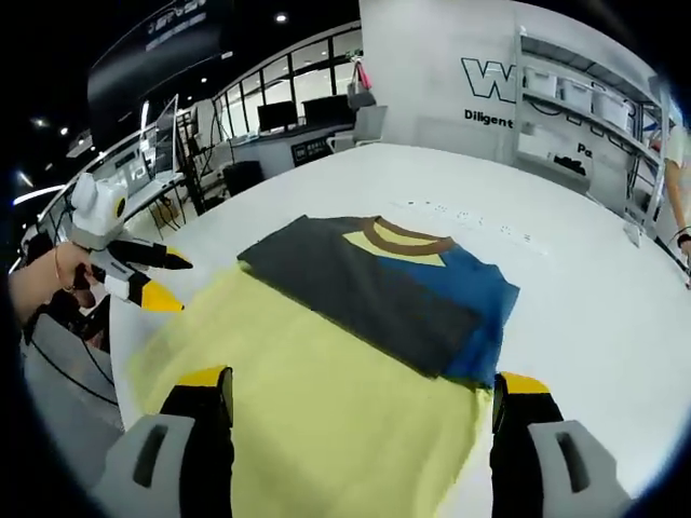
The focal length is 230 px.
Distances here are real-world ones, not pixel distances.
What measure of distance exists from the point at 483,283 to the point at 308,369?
0.698 ft

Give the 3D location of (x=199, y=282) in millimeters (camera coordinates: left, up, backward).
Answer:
(248, -18, -291)

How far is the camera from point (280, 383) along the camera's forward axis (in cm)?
17.3

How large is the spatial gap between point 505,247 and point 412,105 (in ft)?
7.87

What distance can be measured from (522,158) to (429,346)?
1849 millimetres

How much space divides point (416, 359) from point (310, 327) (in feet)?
0.35

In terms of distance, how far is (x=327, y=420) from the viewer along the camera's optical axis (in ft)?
0.49

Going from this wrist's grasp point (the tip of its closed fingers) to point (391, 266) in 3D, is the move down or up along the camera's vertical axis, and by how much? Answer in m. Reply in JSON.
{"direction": "up", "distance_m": 0.061}

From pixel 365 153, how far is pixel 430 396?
2.858ft

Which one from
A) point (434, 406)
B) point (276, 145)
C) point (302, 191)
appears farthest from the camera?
point (276, 145)

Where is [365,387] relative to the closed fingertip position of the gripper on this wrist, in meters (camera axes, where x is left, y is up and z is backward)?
(0.006, -0.040, -0.040)

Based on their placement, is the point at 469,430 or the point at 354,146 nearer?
the point at 469,430

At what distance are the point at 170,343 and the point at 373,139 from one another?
82.92 inches

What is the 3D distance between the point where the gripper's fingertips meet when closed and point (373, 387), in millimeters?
55

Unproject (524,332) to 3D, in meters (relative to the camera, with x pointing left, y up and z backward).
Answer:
(-0.175, -0.066, -0.187)

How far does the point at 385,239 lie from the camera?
0.32 meters

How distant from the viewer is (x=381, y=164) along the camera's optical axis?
66.5cm

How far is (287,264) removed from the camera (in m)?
0.29

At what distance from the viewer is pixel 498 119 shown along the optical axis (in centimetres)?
155.6

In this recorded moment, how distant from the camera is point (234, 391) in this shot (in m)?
0.17

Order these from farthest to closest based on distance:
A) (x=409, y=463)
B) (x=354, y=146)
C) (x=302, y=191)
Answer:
(x=354, y=146), (x=302, y=191), (x=409, y=463)

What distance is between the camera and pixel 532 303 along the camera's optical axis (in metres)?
0.21

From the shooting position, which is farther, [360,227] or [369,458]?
[360,227]

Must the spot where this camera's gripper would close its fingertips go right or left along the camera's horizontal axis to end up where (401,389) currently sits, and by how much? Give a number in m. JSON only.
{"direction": "right", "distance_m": 0.023}

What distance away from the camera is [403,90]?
1.84 metres

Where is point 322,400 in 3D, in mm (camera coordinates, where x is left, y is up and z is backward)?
(29, -105, -160)

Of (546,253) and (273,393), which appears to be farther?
(546,253)
